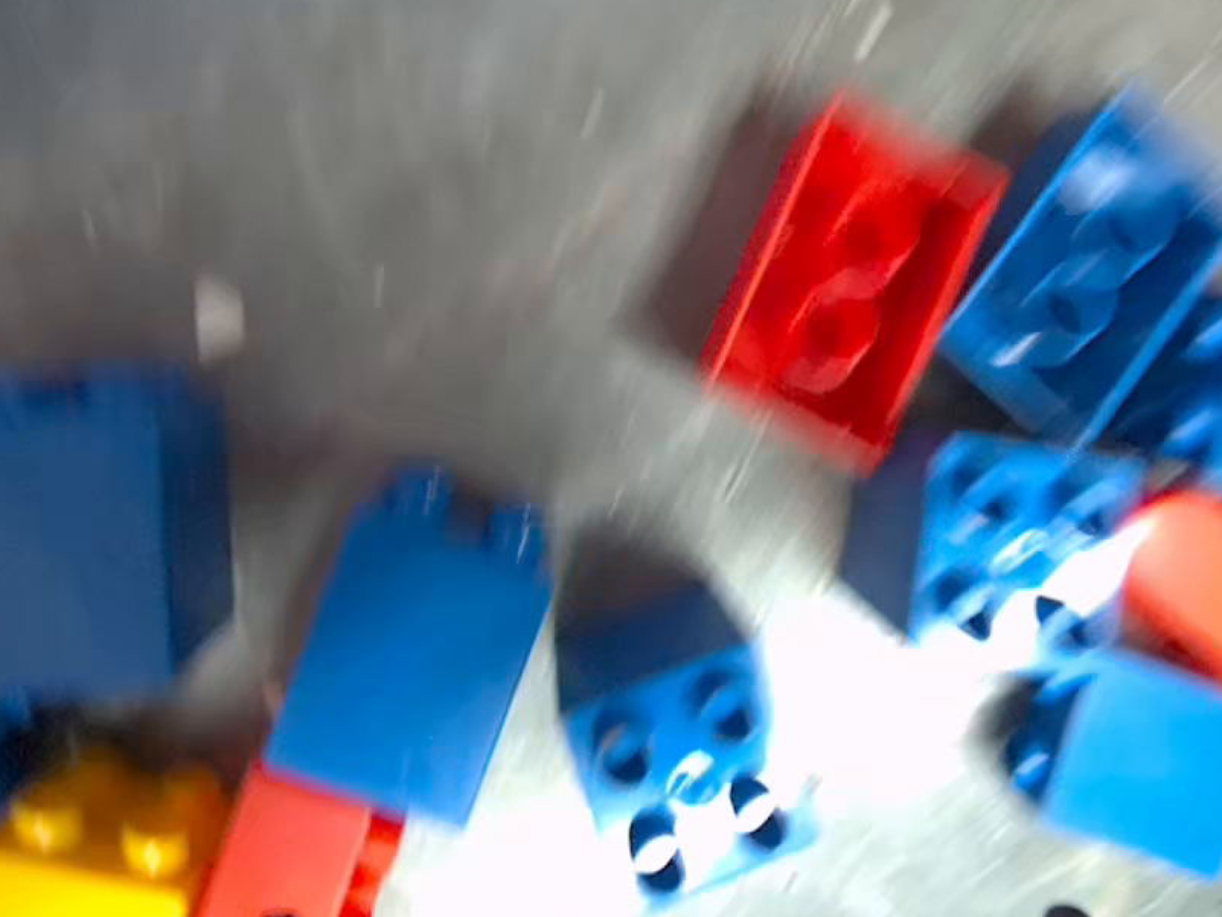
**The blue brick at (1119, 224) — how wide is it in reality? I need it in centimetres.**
The physical width of the blue brick at (1119, 224) comes out to 3.5 centimetres.

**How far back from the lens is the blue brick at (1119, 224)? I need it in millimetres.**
The blue brick at (1119, 224) is at a depth of 177 millimetres.

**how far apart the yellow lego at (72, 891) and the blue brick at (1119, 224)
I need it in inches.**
Measured in 3D, the distance from the yellow lego at (72, 891) to the blue brick at (1119, 224) is 7.6 inches.

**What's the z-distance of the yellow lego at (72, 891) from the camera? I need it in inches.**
In camera coordinates, the yellow lego at (72, 891) has a depth of 6.0 inches.

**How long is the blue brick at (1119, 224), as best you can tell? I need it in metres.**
The maximum extent of the blue brick at (1119, 224) is roughly 0.053 metres.

